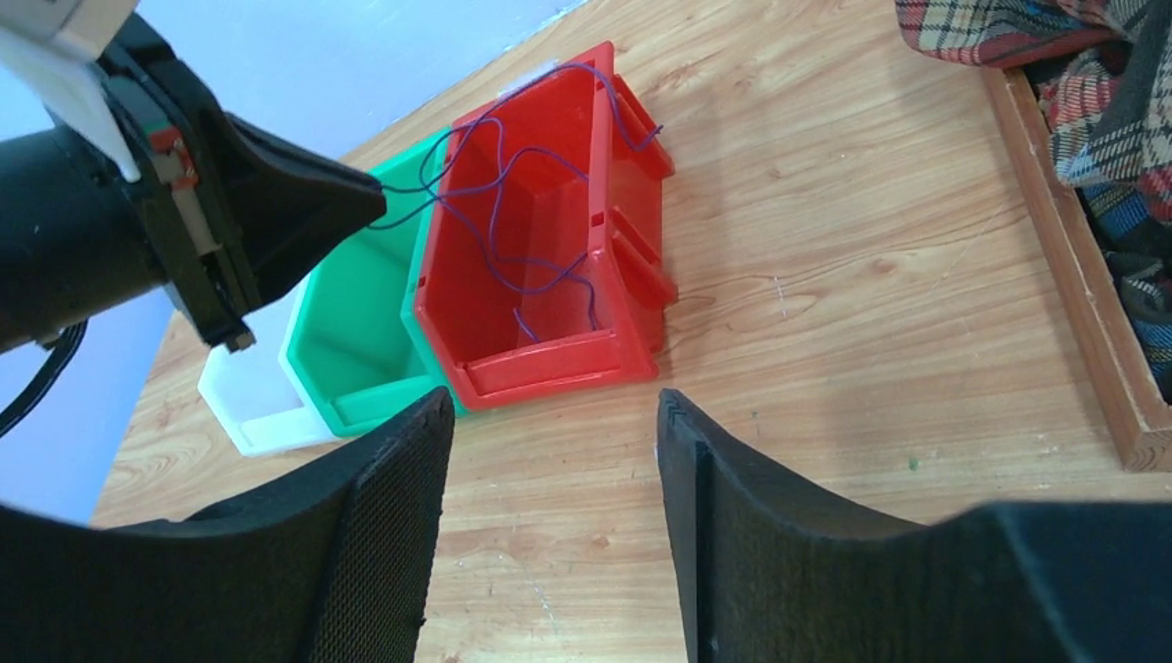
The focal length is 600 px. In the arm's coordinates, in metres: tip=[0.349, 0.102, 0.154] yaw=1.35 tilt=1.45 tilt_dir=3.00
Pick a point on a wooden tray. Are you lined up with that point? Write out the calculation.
Wooden tray: pixel (1136, 410)
Spot straight below the gripper: (759, 524)
Error right in the picture ≈ 0.123 m
Error up in the picture ≈ 0.003 m
Picture right, in the arm's axes = (cos(yaw), sin(yaw)) = (cos(1.35), sin(1.35)) = (0.219, 0.976)
Picture up, in the arm's axes = (-sin(yaw), cos(yaw)) = (-0.976, 0.219)
Move = error right · picture right + error up · picture up = 0.123 · (0.219, 0.976) + 0.003 · (-0.976, 0.219) = (0.024, 0.121) m
New position = tip + move = (0.349, 0.102) + (0.024, 0.121) = (0.373, 0.223) m
Distance to move = √(0.024² + 0.121²) = 0.123 m
Lined up (within 0.02 m)? 0.123 ≥ 0.02, so no
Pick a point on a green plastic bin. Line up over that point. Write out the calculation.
Green plastic bin: pixel (360, 355)
Spot straight below the gripper: (759, 524)
Error right in the picture ≈ -0.252 m
Error up in the picture ≈ 0.143 m
Picture right, in the arm's axes = (cos(yaw), sin(yaw)) = (cos(1.35), sin(1.35)) = (0.219, 0.976)
Picture up, in the arm's axes = (-sin(yaw), cos(yaw)) = (-0.976, 0.219)
Move = error right · picture right + error up · picture up = -0.252 · (0.219, 0.976) + 0.143 · (-0.976, 0.219) = (-0.195, -0.215) m
New position = tip + move = (0.349, 0.102) + (-0.195, -0.215) = (0.154, -0.113) m
Distance to move = √((-0.195)² + (-0.215)²) = 0.290 m
Already lined up (within 0.02 m)? 0.290 ≥ 0.02, so no
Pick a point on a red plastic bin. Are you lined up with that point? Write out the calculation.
Red plastic bin: pixel (563, 217)
Spot straight below the gripper: (759, 524)
Error right in the picture ≈ -0.096 m
Error up in the picture ≈ 0.213 m
Picture right, in the arm's axes = (cos(yaw), sin(yaw)) = (cos(1.35), sin(1.35)) = (0.219, 0.976)
Picture up, in the arm's axes = (-sin(yaw), cos(yaw)) = (-0.976, 0.219)
Move = error right · picture right + error up · picture up = -0.096 · (0.219, 0.976) + 0.213 · (-0.976, 0.219) = (-0.229, -0.047) m
New position = tip + move = (0.349, 0.102) + (-0.229, -0.047) = (0.120, 0.055) m
Distance to move = √((-0.229)² + (-0.047)²) = 0.234 m
Lined up (within 0.02 m)? 0.234 ≥ 0.02, so no
